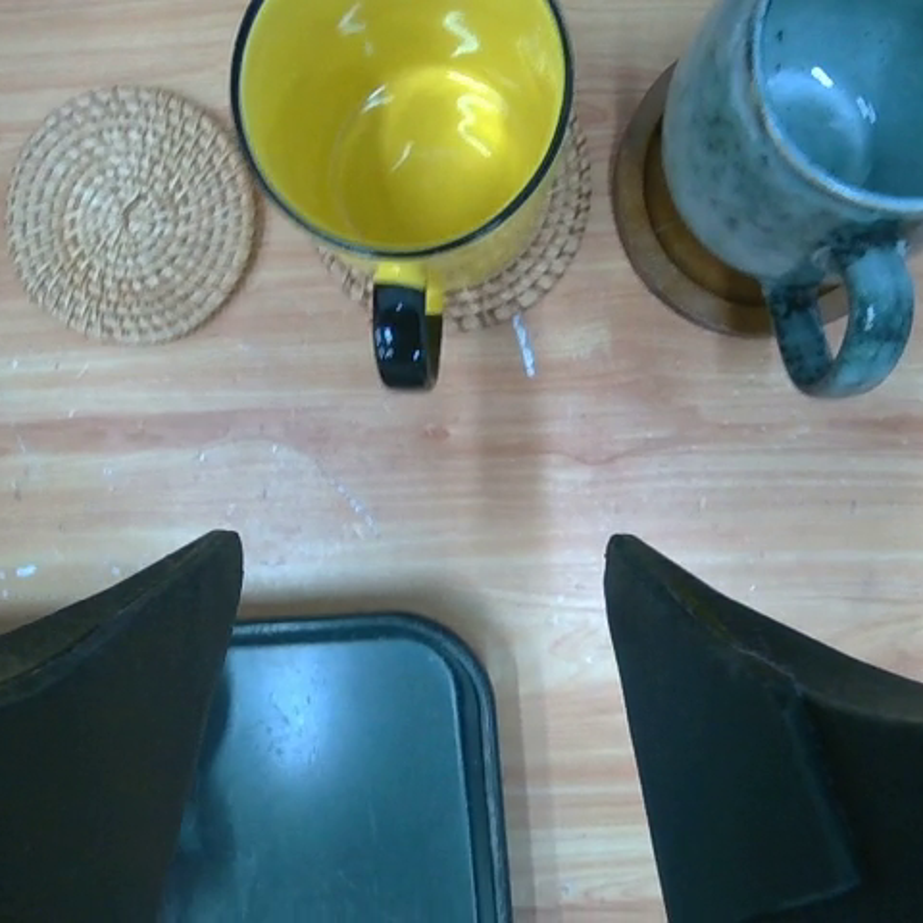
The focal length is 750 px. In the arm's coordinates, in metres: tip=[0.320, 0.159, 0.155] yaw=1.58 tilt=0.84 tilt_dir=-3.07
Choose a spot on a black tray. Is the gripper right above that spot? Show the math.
Black tray: pixel (345, 806)
Spot straight below the gripper: (459, 497)
Gap right in the image ≈ -0.045 m
Gap up in the image ≈ -0.125 m
Image right, in the arm's axes = (cos(yaw), sin(yaw)) = (cos(1.58), sin(1.58)) = (-0.009, 1.000)
Image up, in the arm's axes = (-sin(yaw), cos(yaw)) = (-1.000, -0.009)
Move = gap right × image right + gap up × image up = -0.045 × (-0.009, 1.000) + (-0.125) × (-1.000, -0.009) = (0.125, -0.044) m
New position = tip + move = (0.320, 0.159) + (0.125, -0.044) = (0.445, 0.115) m
Length of the move = √(0.125² + (-0.044)²) = 0.133 m
Lined up (within 0.02 m)? 0.133 ≥ 0.02, so no
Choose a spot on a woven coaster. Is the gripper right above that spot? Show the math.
Woven coaster: pixel (131, 220)
Spot straight below the gripper: (459, 497)
Gap right in the image ≈ -0.125 m
Gap up in the image ≈ 0.105 m
Image right, in the arm's axes = (cos(yaw), sin(yaw)) = (cos(1.58), sin(1.58)) = (-0.009, 1.000)
Image up, in the arm's axes = (-sin(yaw), cos(yaw)) = (-1.000, -0.009)
Move = gap right × image right + gap up × image up = -0.125 × (-0.009, 1.000) + 0.105 × (-1.000, -0.009) = (-0.104, -0.126) m
New position = tip + move = (0.320, 0.159) + (-0.104, -0.126) = (0.216, 0.033) m
Length of the move = √((-0.104)² + (-0.126)²) = 0.163 m
Lined up (within 0.02 m)? 0.163 ≥ 0.02, so no
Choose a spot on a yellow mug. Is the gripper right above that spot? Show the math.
Yellow mug: pixel (404, 124)
Spot straight below the gripper: (459, 497)
Gap right in the image ≈ -0.020 m
Gap up in the image ≈ 0.137 m
Image right, in the arm's axes = (cos(yaw), sin(yaw)) = (cos(1.58), sin(1.58)) = (-0.009, 1.000)
Image up, in the arm's axes = (-sin(yaw), cos(yaw)) = (-1.000, -0.009)
Move = gap right × image right + gap up × image up = -0.020 × (-0.009, 1.000) + 0.137 × (-1.000, -0.009) = (-0.137, -0.021) m
New position = tip + move = (0.320, 0.159) + (-0.137, -0.021) = (0.183, 0.138) m
Length of the move = √((-0.137)² + (-0.021)²) = 0.139 m
Lined up (within 0.02 m)? 0.139 ≥ 0.02, so no
